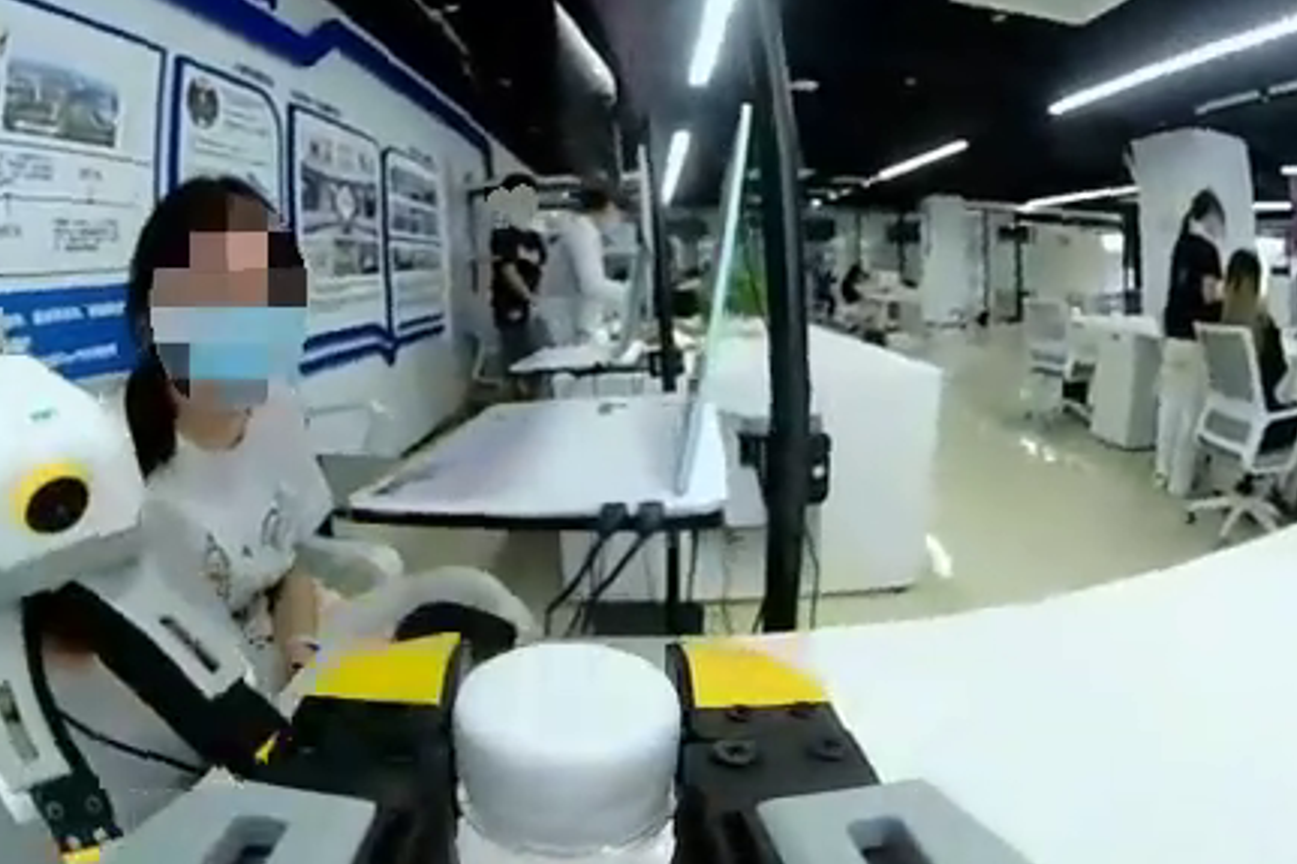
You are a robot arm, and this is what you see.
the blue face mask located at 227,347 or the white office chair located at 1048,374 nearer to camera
the blue face mask
